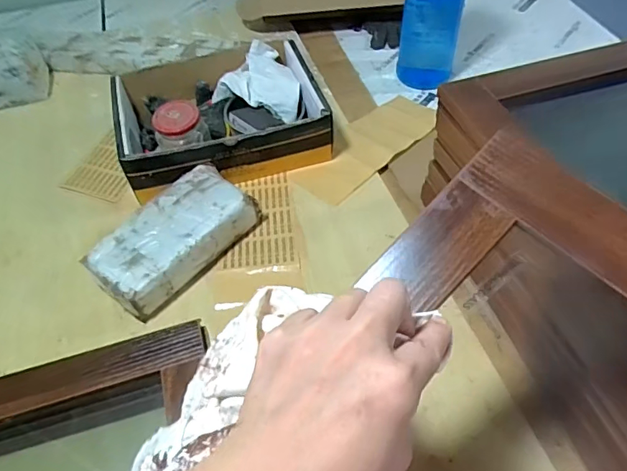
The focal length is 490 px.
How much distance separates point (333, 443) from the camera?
20.6 centimetres

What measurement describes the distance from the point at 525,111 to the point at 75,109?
2.720ft

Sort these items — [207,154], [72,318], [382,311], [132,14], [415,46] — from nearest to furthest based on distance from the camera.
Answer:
[382,311] < [72,318] < [207,154] < [415,46] < [132,14]

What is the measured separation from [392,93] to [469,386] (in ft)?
1.84

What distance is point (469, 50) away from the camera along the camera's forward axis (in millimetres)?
981

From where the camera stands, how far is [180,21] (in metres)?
1.06

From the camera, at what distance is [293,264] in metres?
0.66

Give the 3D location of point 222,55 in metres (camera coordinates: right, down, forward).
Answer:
(-0.154, -0.306, 0.825)

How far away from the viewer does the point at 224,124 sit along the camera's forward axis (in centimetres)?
76.6

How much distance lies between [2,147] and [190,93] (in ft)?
1.17

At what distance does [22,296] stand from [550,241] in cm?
61.0

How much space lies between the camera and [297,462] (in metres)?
0.21

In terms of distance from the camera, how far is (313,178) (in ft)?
2.46

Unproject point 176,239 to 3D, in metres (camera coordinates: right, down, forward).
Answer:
(-0.170, 0.005, 0.605)

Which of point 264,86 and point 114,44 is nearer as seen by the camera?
point 264,86

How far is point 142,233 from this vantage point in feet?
1.99

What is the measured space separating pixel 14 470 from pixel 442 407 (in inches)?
17.43

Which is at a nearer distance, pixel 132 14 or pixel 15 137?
pixel 15 137

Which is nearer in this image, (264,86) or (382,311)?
(382,311)

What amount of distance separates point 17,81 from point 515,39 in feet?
3.12

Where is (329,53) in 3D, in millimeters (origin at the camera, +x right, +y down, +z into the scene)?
(34, -372, 998)

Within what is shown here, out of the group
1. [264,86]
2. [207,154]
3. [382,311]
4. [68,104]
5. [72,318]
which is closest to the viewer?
[382,311]

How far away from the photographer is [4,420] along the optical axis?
0.47 m
